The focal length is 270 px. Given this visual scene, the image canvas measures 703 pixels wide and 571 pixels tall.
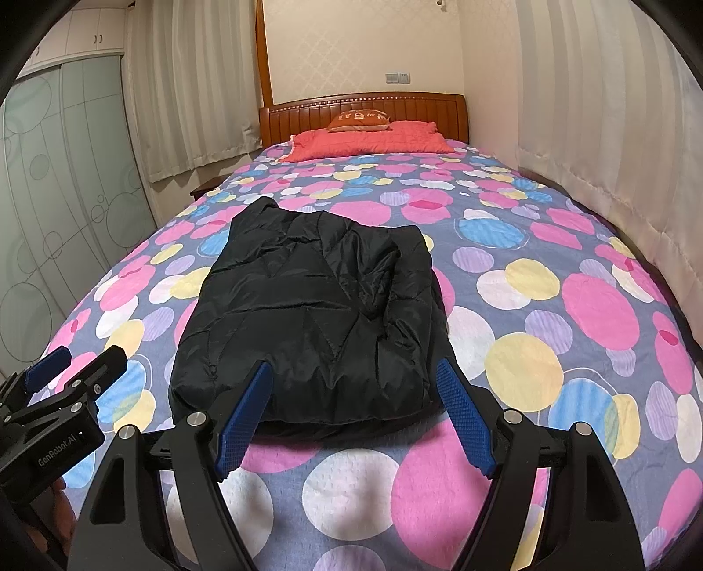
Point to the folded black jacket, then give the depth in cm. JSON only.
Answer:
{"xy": [307, 316], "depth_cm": 21.9}

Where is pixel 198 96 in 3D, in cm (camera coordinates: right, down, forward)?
(-115.3, -146.2, 132.8)

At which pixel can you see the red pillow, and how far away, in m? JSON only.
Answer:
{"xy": [374, 141], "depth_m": 1.264}

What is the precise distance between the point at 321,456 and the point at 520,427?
0.627 feet

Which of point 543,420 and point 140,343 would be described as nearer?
point 543,420

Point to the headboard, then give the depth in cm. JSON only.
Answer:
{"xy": [365, 102], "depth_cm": 148.1}

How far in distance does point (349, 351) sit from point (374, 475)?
11.2cm

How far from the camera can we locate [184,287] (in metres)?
0.433

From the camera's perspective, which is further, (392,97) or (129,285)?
(392,97)

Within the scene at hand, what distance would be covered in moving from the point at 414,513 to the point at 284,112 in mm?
2054

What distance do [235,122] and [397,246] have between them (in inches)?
75.71

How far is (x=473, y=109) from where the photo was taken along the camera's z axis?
4.343 ft

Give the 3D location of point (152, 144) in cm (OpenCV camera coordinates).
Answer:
(-170.1, -126.9, 151.5)

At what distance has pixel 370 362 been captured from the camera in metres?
0.186

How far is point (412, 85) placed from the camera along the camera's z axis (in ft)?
4.647

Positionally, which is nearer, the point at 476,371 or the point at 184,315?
the point at 476,371

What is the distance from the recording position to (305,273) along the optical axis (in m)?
0.262

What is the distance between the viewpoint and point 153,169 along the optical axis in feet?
5.515

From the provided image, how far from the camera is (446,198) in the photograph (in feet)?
2.148

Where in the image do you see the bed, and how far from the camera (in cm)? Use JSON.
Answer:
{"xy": [548, 374], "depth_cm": 24.1}

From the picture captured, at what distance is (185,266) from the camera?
0.496m
